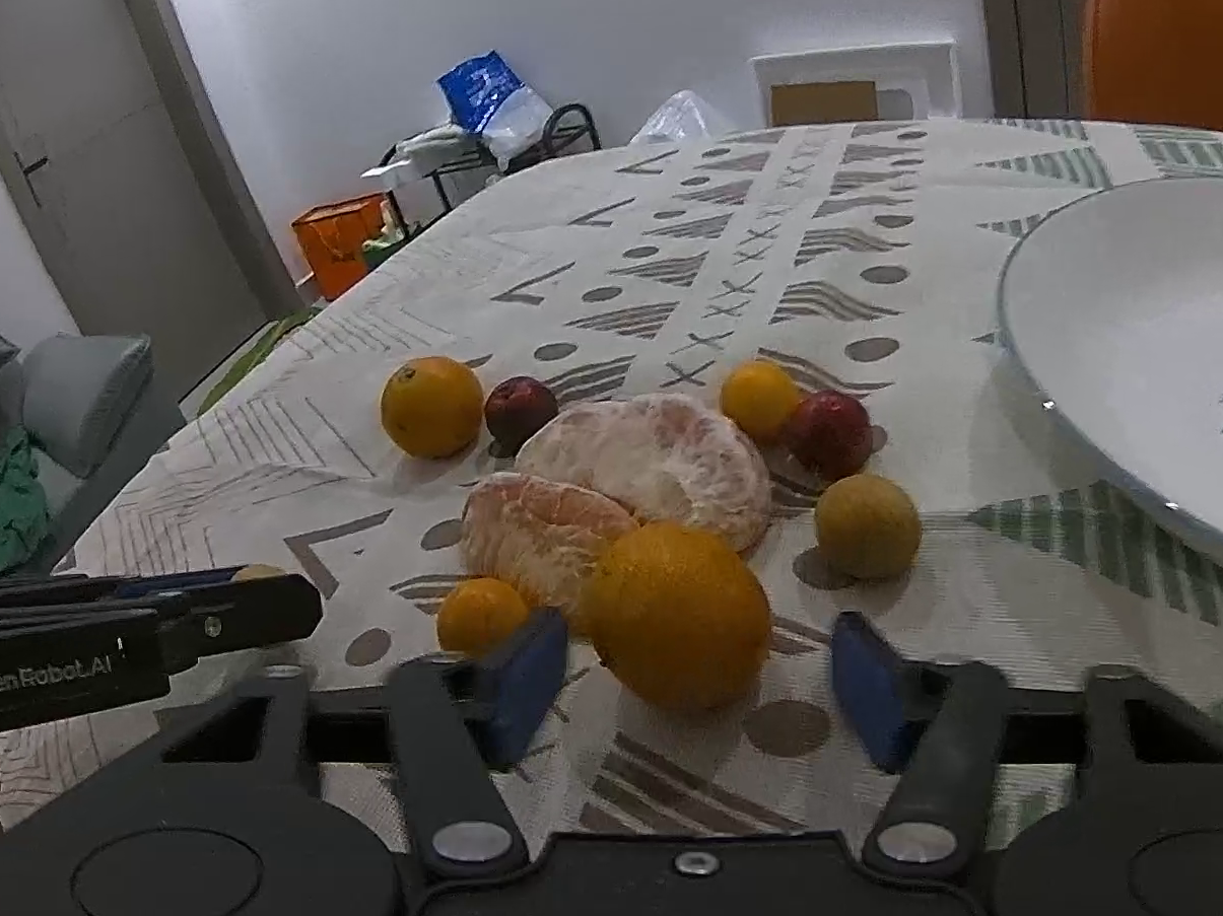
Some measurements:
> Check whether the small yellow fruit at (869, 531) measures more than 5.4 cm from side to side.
No
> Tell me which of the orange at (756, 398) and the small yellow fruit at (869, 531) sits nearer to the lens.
The small yellow fruit
